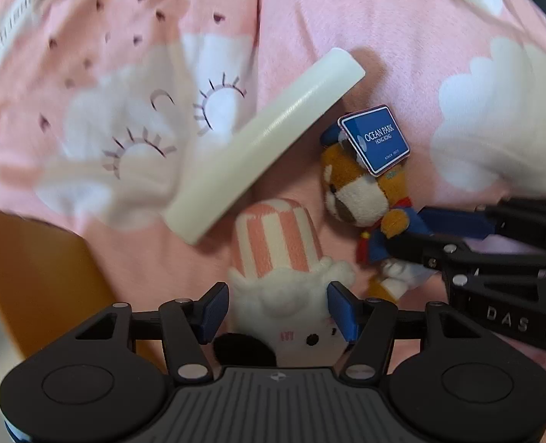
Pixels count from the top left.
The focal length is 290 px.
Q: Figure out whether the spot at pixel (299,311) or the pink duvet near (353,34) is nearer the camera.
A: It's the spot at pixel (299,311).
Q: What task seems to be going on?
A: The gripper seems to be picking up soft toys, perhaps to put them in a box.
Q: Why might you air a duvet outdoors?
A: To freshen it and let moisture out.
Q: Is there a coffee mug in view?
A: No, none in view.
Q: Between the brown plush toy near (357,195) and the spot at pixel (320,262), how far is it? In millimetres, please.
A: Roughly 45 mm in a straight line.
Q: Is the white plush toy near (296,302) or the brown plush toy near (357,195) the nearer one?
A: The white plush toy, it seems.
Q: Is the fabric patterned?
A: Yes, it has a printed pattern.
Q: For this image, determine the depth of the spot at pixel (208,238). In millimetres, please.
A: Estimated at 190 mm.
